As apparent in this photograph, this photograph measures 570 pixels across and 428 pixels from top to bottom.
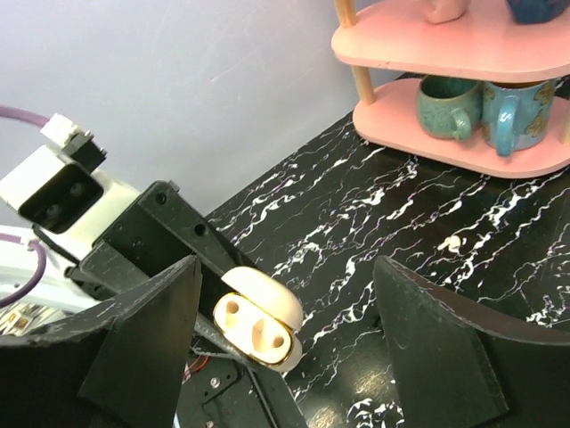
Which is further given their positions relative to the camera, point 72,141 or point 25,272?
point 25,272

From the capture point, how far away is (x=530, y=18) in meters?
0.424

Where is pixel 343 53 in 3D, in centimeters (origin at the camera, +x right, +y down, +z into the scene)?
(8.9, -26.8, 56.5)

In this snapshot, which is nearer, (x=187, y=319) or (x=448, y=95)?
(x=187, y=319)

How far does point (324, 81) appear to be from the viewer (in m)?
0.758

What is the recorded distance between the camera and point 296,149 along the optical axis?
2.555 ft

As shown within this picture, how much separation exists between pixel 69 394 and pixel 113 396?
0.016 metres

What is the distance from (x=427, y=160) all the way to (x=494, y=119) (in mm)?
137

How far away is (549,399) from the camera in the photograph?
0.174 ft

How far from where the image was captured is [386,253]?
539 mm

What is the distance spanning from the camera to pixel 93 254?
20.7cm

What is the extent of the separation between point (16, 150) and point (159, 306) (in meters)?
0.641

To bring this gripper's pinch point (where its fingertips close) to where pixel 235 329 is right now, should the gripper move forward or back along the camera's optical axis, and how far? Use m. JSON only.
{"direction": "forward", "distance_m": 0.034}

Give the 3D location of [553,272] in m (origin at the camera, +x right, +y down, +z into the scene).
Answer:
(0.334, 0.069, 0.434)

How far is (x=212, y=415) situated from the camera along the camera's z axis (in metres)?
0.488

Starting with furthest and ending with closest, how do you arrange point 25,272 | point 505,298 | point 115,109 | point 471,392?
point 115,109 → point 505,298 → point 25,272 → point 471,392

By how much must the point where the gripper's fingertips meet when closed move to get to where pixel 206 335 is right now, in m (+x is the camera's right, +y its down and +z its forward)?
(-0.045, 0.048, 0.050)

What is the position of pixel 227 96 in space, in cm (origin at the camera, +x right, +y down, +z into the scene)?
(-11.9, -23.7, 68.2)

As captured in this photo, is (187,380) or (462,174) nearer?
(187,380)

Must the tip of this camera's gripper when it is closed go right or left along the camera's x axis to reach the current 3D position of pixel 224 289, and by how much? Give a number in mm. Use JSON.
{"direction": "left", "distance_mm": 38}

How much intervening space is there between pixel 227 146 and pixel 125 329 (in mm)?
689

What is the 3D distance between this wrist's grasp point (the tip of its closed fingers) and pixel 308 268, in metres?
0.435

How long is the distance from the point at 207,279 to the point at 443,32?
490mm

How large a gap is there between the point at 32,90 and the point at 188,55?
0.250 meters

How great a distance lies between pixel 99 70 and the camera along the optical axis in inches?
22.14

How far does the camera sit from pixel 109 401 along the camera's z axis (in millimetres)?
75

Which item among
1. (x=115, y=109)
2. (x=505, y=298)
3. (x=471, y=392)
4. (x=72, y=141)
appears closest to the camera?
(x=471, y=392)
